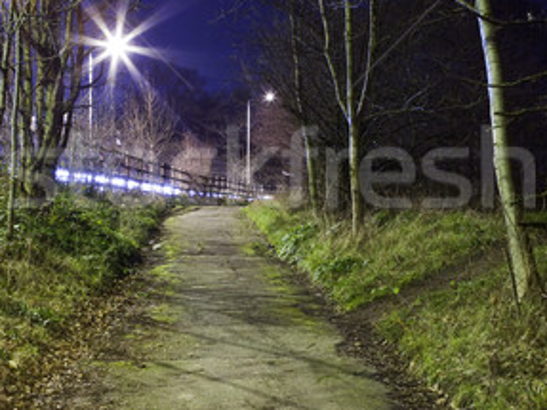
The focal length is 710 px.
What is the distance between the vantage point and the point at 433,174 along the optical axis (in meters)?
19.3

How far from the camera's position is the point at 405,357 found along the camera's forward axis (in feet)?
26.1

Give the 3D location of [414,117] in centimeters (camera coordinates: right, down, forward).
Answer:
(366, -228, 1839)

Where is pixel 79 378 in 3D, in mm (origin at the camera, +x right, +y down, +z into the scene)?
(-1957, 1740, 7257)

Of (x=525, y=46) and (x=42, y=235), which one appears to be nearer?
(x=42, y=235)

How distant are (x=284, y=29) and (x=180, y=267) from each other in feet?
25.5

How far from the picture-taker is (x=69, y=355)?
798 centimetres

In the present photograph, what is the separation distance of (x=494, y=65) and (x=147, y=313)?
227 inches

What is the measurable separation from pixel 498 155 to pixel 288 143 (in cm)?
2185

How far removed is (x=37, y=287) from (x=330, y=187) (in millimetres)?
9218

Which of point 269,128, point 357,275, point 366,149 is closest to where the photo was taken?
point 357,275

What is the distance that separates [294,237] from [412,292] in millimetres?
6630

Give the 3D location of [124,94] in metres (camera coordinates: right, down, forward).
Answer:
(-9.34, -6.97, 44.42)

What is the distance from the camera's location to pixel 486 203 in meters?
15.2

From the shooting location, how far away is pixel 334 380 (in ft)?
23.8

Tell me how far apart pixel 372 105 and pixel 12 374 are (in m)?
11.7

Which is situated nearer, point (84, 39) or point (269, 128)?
point (84, 39)

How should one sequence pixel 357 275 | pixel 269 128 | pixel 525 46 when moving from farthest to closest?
1. pixel 269 128
2. pixel 525 46
3. pixel 357 275

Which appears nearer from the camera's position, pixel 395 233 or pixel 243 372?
pixel 243 372

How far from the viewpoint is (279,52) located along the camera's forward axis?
61.6ft

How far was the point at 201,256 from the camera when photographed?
15608mm

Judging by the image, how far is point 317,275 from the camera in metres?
12.9

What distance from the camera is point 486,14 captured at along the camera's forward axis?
749 centimetres
